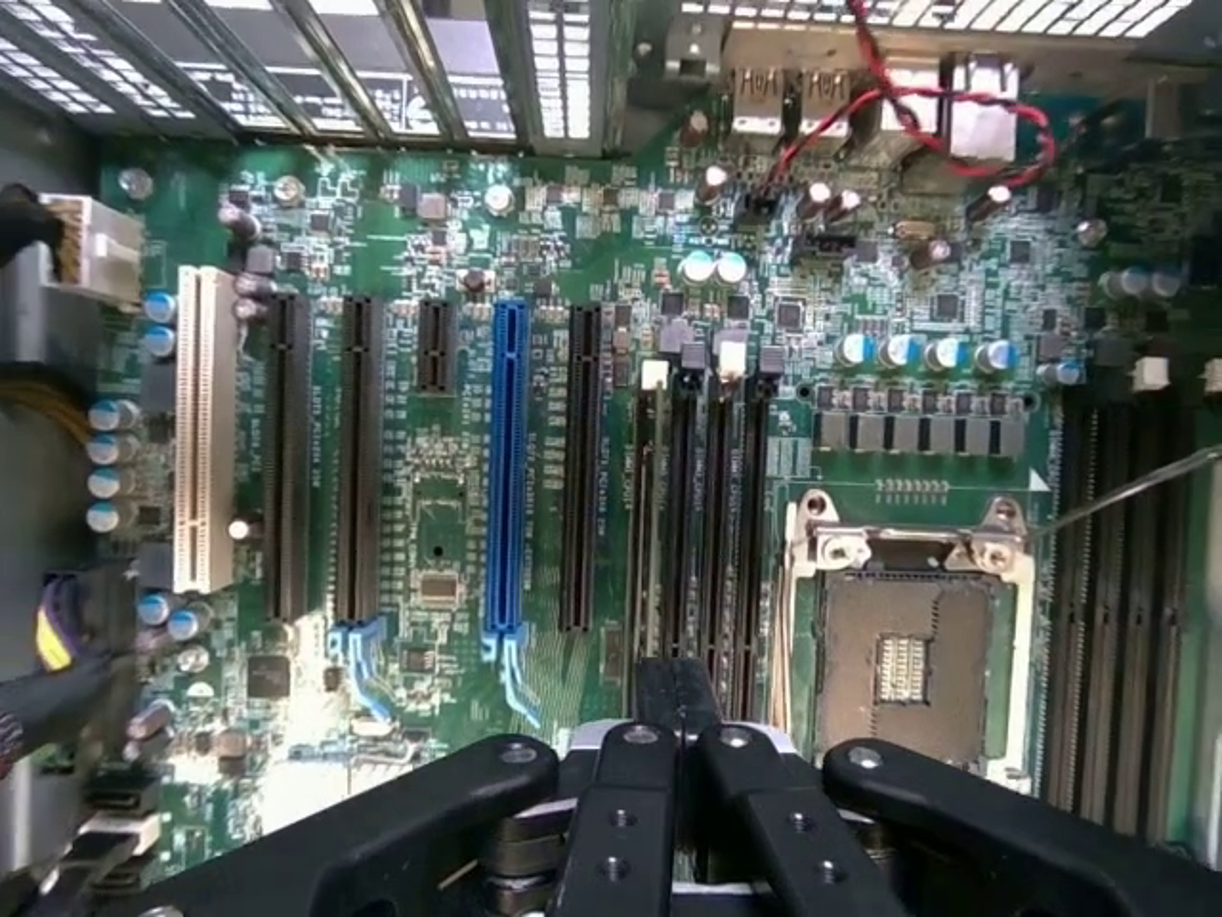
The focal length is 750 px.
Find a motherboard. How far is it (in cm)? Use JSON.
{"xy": [472, 434], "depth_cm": 21.0}
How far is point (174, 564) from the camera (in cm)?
20.1
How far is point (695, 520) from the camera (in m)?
0.212
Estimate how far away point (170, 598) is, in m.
0.203
